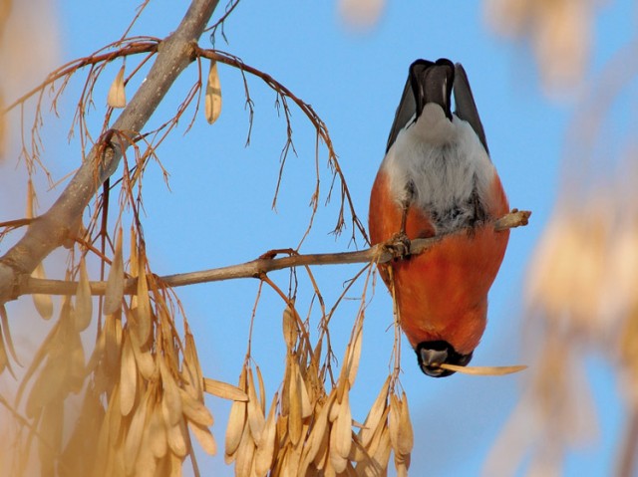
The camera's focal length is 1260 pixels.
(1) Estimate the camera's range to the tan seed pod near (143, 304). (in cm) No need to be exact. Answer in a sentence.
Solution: The tan seed pod near (143, 304) appears at a camera distance of 46cm.
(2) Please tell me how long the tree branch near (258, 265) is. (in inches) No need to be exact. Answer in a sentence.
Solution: In the real world, the longest dimension of the tree branch near (258, 265) is about 8in.
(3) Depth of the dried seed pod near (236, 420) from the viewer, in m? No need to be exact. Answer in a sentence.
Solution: The dried seed pod near (236, 420) appears at a camera distance of 0.49m.
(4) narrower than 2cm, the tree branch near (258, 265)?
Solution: Yep
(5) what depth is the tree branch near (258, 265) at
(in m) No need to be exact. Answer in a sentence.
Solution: Looking through the camera, the tree branch near (258, 265) is about 0.49m away.
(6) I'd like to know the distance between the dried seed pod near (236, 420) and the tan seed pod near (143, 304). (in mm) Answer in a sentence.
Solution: The estimated distance from the tan seed pod near (143, 304) to the dried seed pod near (236, 420) is 60mm.
